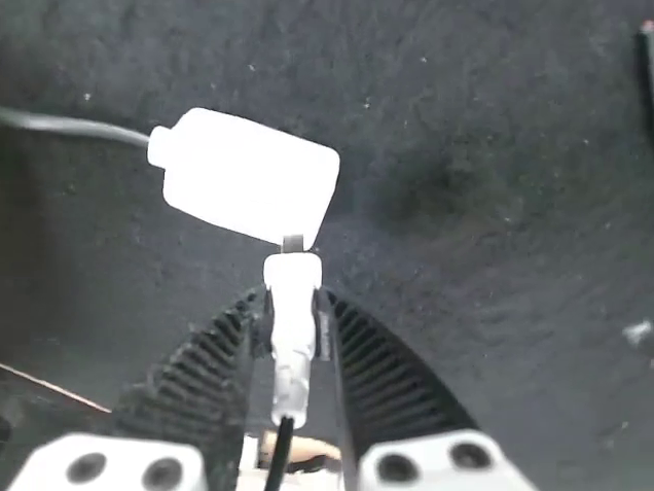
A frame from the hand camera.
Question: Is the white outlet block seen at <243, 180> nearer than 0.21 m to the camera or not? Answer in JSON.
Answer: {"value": true}

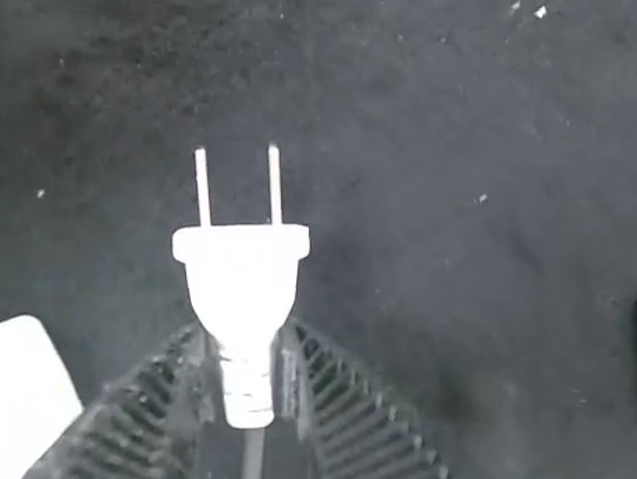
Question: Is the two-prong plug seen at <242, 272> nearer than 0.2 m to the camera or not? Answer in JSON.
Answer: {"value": true}

